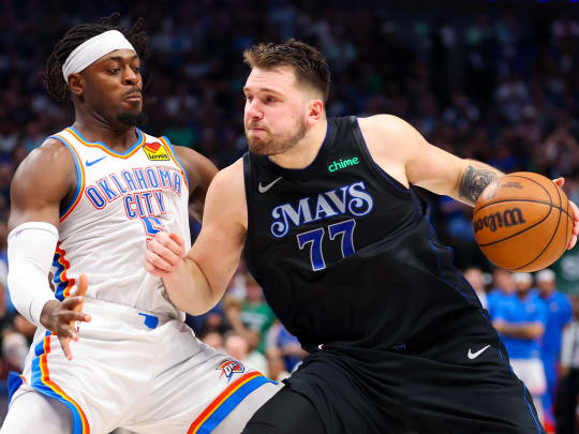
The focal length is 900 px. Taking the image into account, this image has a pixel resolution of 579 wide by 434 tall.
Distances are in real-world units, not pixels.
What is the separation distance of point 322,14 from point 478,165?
13.8 m

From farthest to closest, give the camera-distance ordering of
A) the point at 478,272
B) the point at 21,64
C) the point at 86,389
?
the point at 21,64 → the point at 478,272 → the point at 86,389

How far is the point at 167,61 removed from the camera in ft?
50.4

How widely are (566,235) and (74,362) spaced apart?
2.08 m

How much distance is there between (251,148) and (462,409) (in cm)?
130

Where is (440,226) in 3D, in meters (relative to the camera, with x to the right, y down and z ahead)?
(1.99, 0.13, 11.87)

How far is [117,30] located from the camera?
3.95 meters

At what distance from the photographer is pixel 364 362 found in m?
3.51

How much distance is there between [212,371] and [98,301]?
56 centimetres

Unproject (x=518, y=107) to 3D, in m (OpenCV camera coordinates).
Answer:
(4.00, -1.91, 15.73)

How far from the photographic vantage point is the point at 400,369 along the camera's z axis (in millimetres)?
3467

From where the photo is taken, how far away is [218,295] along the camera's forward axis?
376 centimetres

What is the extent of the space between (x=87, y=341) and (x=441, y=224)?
8.83 m

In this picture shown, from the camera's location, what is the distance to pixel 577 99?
16.1 metres

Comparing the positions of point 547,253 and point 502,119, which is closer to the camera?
point 547,253

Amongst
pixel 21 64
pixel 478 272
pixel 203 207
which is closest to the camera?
pixel 203 207

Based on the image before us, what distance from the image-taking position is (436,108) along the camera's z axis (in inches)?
611

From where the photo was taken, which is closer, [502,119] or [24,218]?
[24,218]

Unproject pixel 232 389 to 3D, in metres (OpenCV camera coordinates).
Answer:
(-0.24, 0.71, 3.69)

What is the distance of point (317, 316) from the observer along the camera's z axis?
11.7ft

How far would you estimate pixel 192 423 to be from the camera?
3.63 metres

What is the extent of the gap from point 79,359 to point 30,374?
204 millimetres

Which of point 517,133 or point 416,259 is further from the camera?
point 517,133
